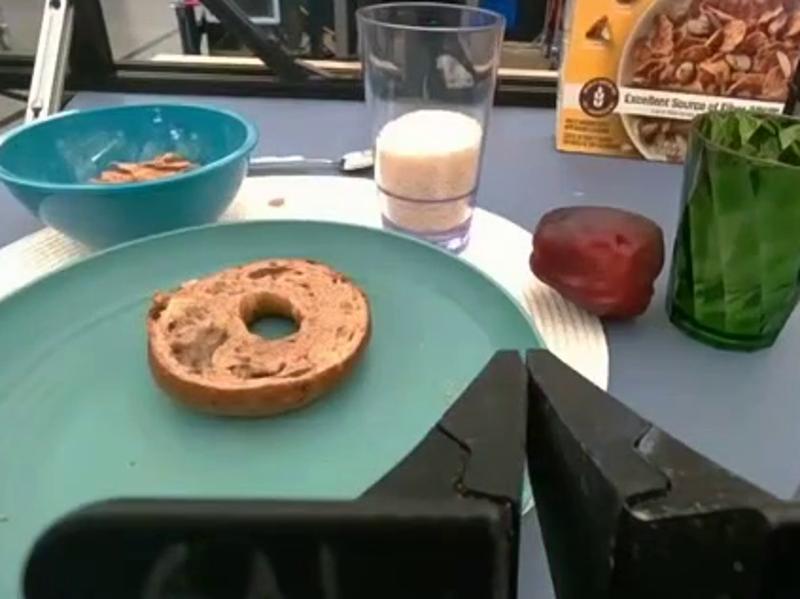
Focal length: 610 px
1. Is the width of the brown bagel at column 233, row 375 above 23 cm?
Nope.
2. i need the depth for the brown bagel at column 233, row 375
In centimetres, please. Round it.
25
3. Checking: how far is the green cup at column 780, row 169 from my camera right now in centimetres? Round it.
27
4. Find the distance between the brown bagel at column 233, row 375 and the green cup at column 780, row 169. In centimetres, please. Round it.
26
